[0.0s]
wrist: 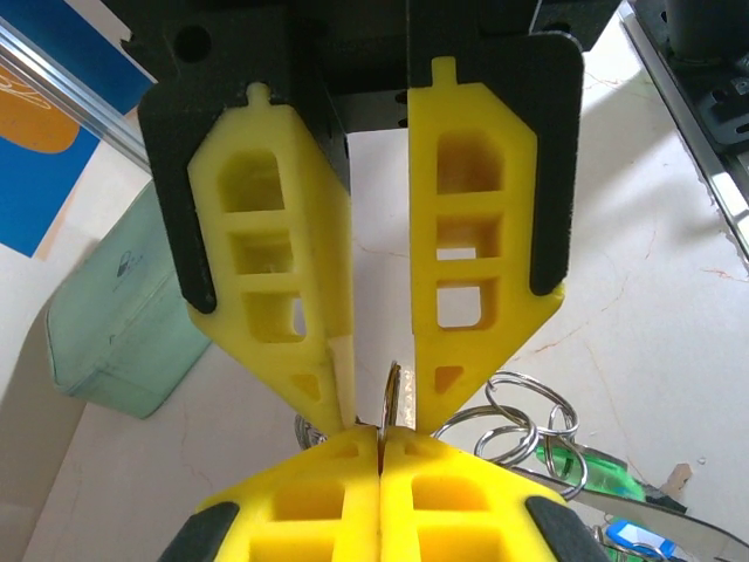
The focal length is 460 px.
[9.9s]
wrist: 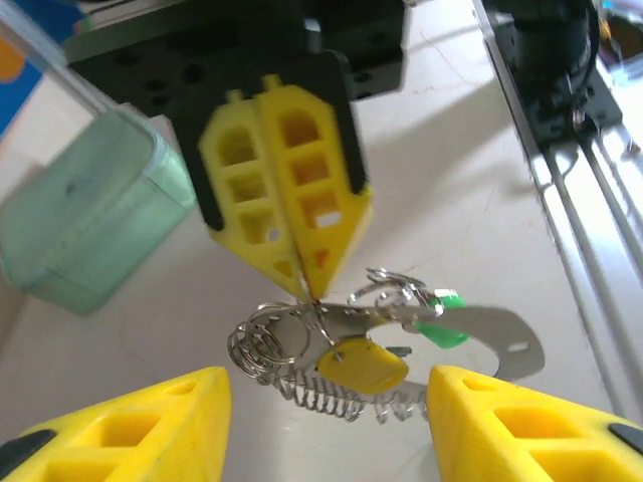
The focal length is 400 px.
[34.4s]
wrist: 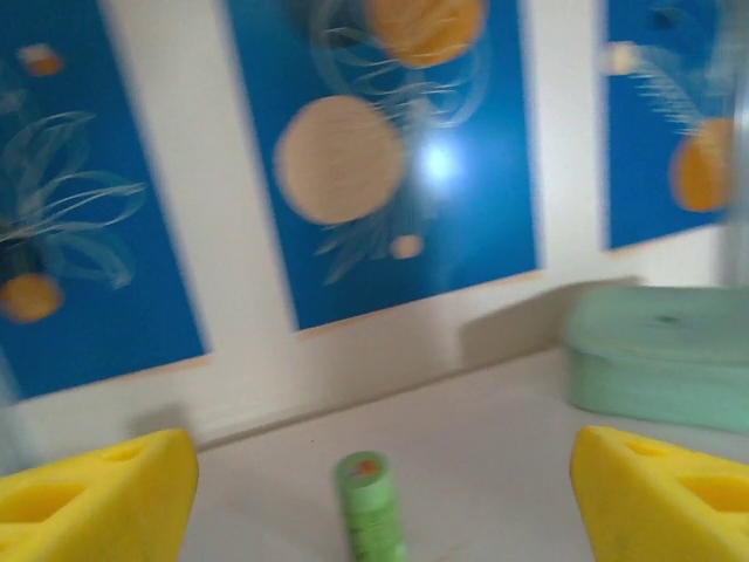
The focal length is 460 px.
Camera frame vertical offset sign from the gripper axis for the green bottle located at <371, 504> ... down
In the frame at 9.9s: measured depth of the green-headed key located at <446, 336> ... 15.1 centimetres
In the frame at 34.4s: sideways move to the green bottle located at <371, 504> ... 0.6 centimetres to the left
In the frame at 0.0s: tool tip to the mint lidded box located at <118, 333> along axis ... 31.0 centimetres
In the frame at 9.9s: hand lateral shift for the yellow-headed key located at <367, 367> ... 1.4 centimetres to the right
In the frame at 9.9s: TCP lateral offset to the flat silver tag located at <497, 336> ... 6.5 centimetres to the right
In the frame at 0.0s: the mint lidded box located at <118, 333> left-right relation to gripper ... left
